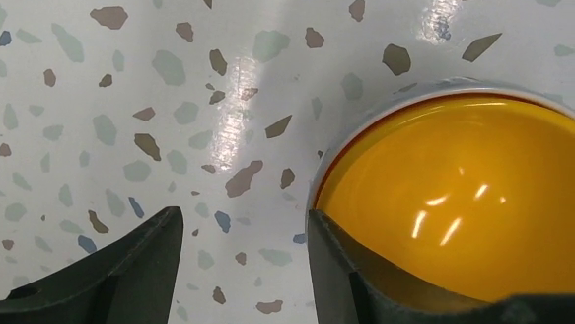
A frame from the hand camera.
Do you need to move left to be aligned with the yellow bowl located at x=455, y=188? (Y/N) N.
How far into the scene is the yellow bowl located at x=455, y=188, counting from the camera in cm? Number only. 16
